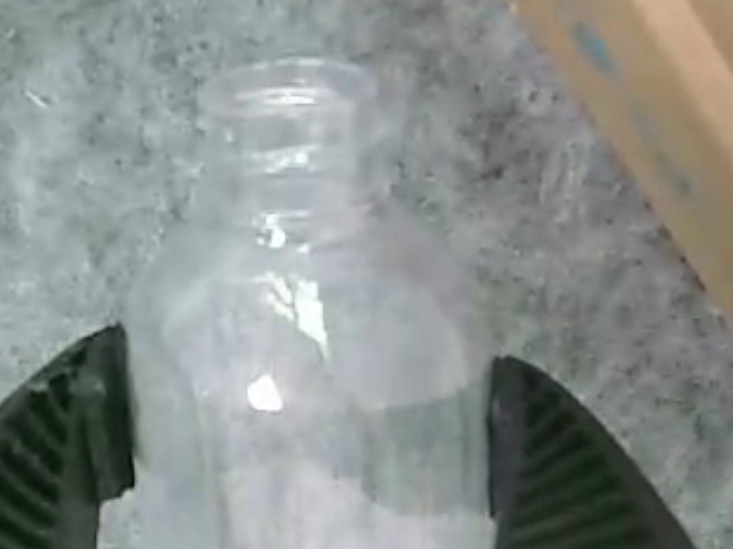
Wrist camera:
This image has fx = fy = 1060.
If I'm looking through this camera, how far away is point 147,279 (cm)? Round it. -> 17
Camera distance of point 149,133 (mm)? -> 170
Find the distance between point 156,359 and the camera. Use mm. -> 138
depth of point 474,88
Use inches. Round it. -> 7
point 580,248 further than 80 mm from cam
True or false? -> True
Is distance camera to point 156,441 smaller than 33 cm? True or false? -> True
